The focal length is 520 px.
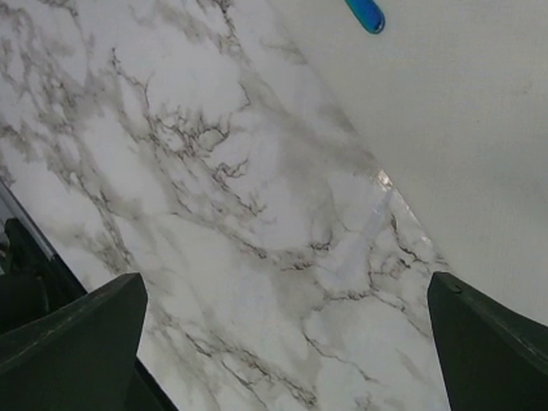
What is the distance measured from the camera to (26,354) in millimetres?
91

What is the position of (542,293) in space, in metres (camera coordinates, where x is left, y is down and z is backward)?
(-0.116, 0.038, -0.214)

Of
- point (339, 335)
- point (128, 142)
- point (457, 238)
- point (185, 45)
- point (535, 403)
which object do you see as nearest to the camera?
point (535, 403)

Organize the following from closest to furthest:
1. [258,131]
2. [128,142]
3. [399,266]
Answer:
[399,266] < [258,131] < [128,142]

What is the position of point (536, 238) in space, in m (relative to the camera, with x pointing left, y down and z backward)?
(-0.113, 0.014, -0.213)

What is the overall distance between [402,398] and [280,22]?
220 mm

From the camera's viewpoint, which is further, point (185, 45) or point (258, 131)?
point (185, 45)

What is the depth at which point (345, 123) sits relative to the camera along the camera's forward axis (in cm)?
27.5

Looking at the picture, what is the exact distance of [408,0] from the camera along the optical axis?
0.793ft

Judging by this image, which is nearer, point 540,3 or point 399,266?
point 540,3

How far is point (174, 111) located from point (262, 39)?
0.10m

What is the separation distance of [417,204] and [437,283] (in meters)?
0.12

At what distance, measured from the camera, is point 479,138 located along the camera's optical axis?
8.85 inches

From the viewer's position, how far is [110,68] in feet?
1.39

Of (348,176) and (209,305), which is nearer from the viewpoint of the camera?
(348,176)

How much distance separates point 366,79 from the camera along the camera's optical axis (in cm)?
26.2

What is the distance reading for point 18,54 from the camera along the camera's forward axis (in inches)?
21.00

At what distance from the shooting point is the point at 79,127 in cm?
46.7

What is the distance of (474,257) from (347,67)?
0.382ft

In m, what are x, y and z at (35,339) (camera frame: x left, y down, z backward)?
(0.044, 0.025, -0.098)

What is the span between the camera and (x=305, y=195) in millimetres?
299

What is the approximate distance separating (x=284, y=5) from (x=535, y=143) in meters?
0.16
